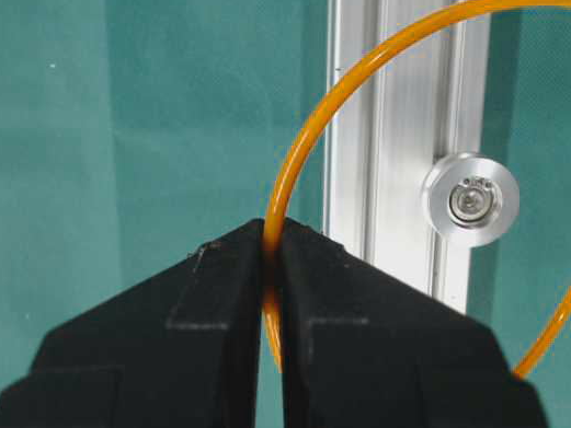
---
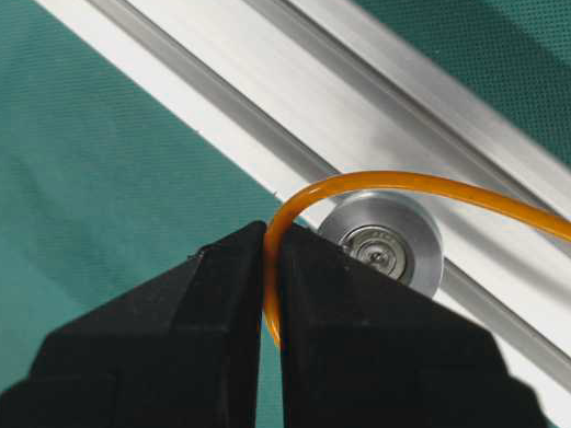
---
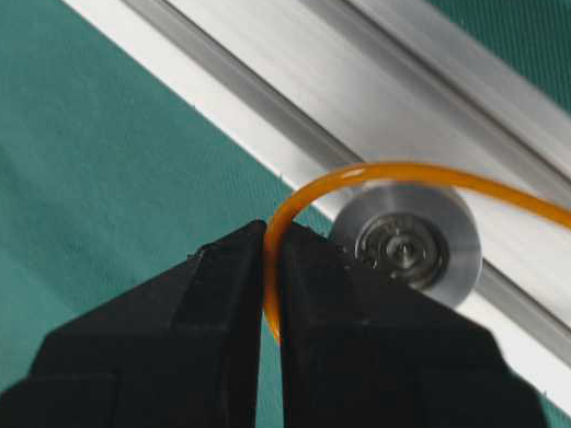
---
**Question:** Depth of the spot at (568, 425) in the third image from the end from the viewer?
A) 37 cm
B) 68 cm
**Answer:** A)

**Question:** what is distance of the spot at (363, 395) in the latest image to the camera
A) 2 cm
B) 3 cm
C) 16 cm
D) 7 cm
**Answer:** D)

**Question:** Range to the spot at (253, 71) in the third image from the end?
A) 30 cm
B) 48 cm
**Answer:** A)

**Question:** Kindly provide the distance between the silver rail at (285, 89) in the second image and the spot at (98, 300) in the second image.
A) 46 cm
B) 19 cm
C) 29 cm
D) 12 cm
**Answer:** D)

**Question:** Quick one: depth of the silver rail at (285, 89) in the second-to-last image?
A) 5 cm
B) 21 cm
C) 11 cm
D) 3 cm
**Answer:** B)

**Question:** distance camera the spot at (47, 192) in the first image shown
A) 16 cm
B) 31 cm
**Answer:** B)

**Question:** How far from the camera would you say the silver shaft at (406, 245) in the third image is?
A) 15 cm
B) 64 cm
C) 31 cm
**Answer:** A)

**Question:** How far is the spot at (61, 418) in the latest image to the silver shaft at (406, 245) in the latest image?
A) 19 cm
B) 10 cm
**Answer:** B)

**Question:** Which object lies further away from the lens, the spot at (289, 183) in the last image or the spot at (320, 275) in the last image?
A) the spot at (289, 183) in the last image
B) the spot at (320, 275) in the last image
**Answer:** A)

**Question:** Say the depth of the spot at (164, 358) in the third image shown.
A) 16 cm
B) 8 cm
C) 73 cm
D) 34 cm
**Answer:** B)

